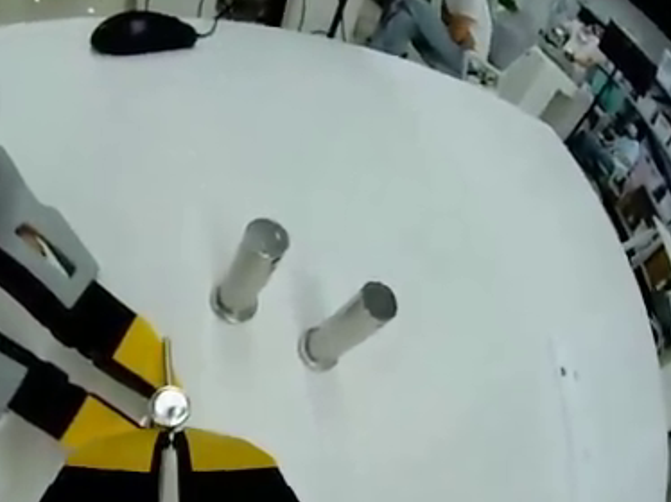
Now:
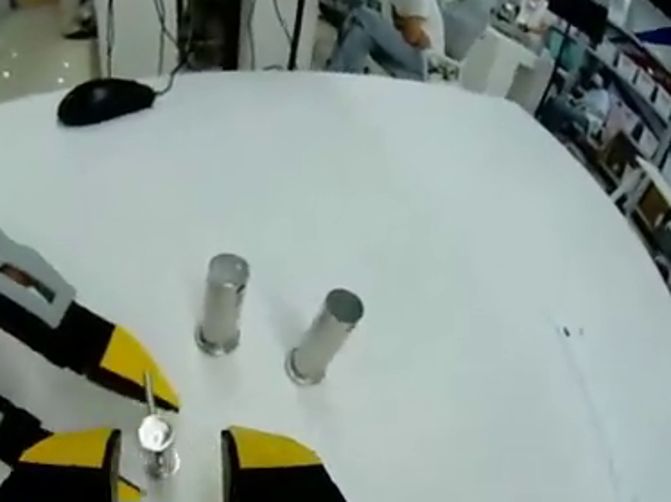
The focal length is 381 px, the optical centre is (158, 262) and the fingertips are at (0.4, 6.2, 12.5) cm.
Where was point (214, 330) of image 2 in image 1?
[233, 296]
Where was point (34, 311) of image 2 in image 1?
[51, 286]
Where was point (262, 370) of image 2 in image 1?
[276, 345]
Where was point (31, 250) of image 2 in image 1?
[55, 211]
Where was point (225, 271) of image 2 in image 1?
[261, 239]
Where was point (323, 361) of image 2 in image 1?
[339, 349]
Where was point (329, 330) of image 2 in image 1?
[356, 322]
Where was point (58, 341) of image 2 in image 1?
[70, 322]
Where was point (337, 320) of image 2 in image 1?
[370, 314]
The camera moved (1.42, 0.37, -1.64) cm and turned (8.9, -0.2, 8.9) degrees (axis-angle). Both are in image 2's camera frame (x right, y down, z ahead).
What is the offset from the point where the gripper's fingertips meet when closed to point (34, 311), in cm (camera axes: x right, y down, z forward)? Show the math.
Match in image 1: (51, 286)
Lens distortion: too large to triangulate
Estimated depth ≈ 14.7 cm
Right of the camera ≈ -5.0 cm
Down from the camera ≈ 2.0 cm
From the fingertips = (right, down, depth) − fingertips = (-5.0, 2.0, 14.7) − (0.4, 6.2, 12.5) = (-5.4, -4.2, 2.2) cm
If I closed now, would that point be between the fingertips? no
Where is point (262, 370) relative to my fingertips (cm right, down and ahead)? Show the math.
Match in image 1: (276, 345)
Lens distortion: small
Corrected for the turn = (276, 345) rotated by (-8.9, 0.2, -8.9) degrees = (299, 389)
Shift in x = 299 − 262 = 37 px
Pixels from centre = 299 − 158 = 141 px
Depth = (focal length × move right − pixels from centre × move ahead) ÷ shift = (381 × 1.42 − 141 × (-1.64)) ÷ 37 = (541.02 − (-231.24)) ÷ 37 = 772.26 ÷ 37 = 20.9 cm
Right of the camera ≈ 6.0 cm
Down from the camera ≈ 6.3 cm
From the fingertips = (right, down, depth) − fingertips = (6.0, 6.3, 20.9) − (0.4, 6.2, 12.5) = (5.6, 0.1, 8.4) cm
If I closed now, would that point be between the fingertips? no
